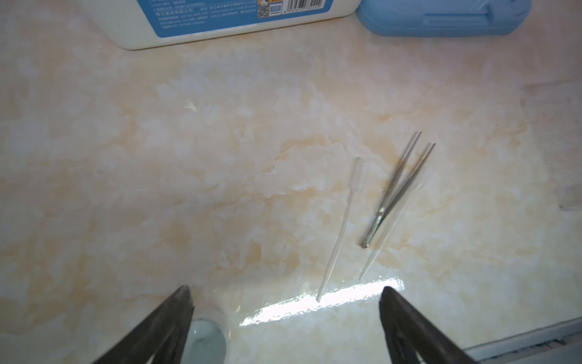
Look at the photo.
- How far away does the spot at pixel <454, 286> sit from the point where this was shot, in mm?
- Maybe 210 mm.
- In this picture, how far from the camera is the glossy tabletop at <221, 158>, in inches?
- About 8.1 in.
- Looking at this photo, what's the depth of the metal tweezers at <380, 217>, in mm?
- Somewhere near 213 mm.
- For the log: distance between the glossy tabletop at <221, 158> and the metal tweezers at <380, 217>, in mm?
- About 174 mm.
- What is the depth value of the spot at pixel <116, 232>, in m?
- About 0.183 m from the camera.
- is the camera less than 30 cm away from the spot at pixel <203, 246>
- Yes.
